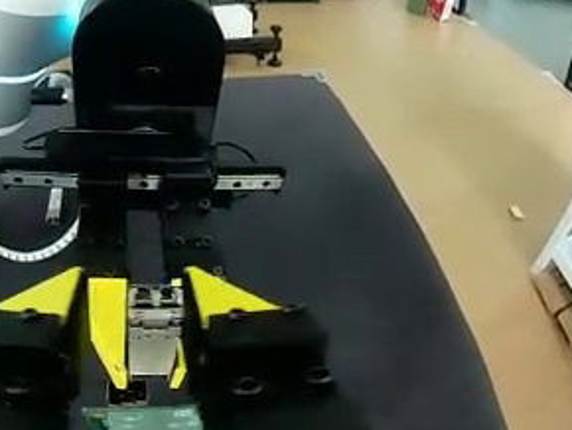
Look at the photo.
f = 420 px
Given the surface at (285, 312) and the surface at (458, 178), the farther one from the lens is the surface at (458, 178).
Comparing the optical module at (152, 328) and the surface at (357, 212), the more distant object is the surface at (357, 212).
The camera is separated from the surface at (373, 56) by 2618 millimeters.
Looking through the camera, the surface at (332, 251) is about 408 millimeters away.
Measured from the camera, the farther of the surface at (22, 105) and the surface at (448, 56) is the surface at (448, 56).
